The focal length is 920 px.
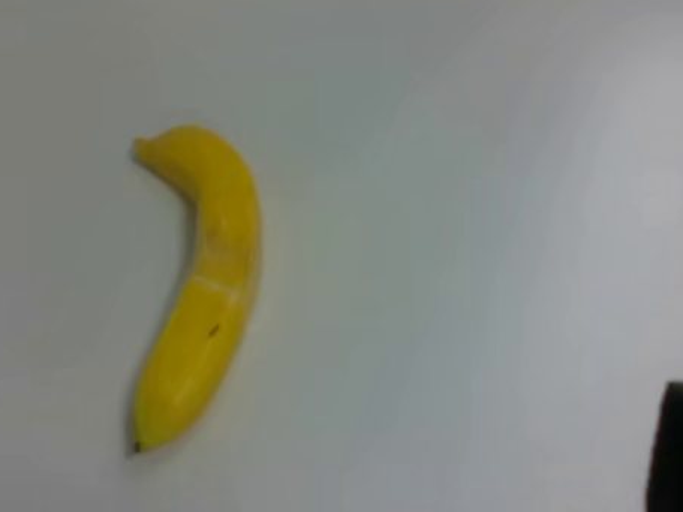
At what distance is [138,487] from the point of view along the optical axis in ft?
1.227

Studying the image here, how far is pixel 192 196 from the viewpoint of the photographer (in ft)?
1.465

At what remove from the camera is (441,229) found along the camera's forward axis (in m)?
0.453

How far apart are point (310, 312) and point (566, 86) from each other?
202mm

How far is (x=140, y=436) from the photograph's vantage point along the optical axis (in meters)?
0.366

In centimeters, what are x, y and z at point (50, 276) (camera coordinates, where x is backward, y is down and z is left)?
(-42.9, 0.9, 13.6)

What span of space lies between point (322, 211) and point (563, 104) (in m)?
0.150

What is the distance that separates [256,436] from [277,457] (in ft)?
0.043

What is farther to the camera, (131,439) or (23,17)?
(23,17)

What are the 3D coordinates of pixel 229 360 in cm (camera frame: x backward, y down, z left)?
(-39.2, 4.5, 4.8)

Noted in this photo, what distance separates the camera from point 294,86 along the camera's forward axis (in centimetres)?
50.6

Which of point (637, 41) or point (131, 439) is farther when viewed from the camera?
point (637, 41)

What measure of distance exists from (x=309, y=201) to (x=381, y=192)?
0.121 ft

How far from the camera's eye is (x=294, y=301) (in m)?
0.428

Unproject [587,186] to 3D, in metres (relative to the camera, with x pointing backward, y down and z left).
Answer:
(-0.471, -0.035, -0.125)

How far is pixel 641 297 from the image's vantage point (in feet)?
1.422

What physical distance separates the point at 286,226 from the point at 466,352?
0.108m

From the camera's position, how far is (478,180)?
47.1cm

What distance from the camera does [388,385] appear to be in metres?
0.404

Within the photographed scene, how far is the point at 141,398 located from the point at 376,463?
0.330ft
